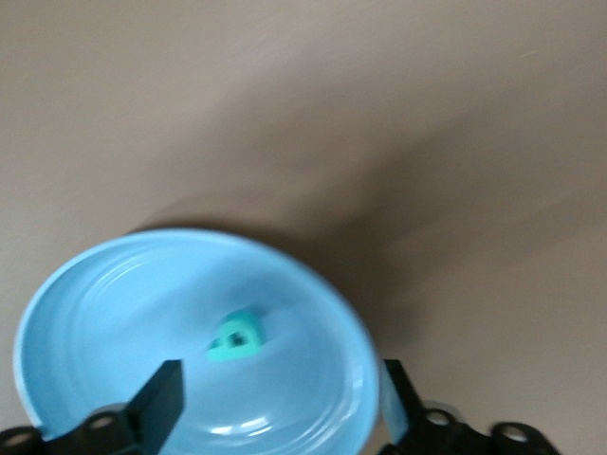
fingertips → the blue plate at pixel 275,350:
46 mm
